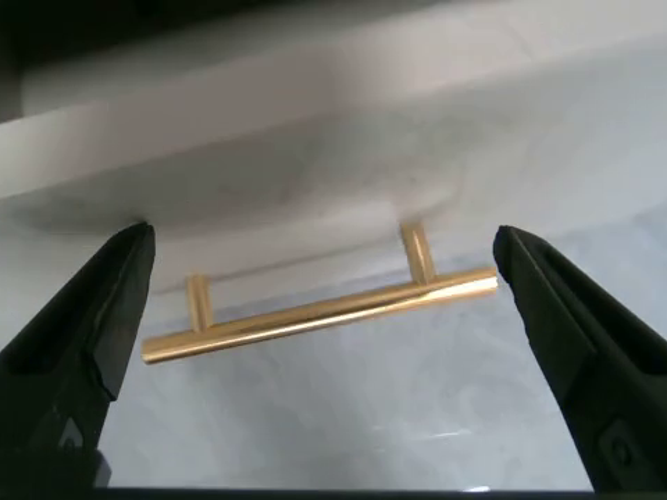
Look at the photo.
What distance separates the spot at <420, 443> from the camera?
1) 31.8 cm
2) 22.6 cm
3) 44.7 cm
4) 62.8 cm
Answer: 4
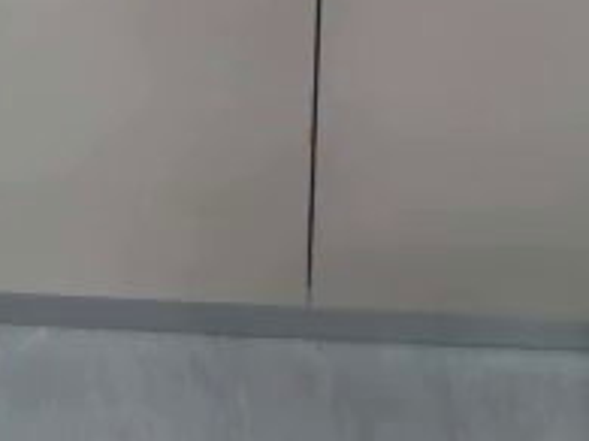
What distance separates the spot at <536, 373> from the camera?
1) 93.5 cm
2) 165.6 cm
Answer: 1
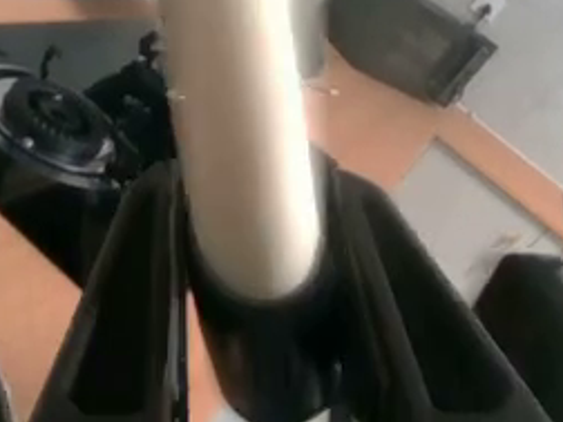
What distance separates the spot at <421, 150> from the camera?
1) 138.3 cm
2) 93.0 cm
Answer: 1
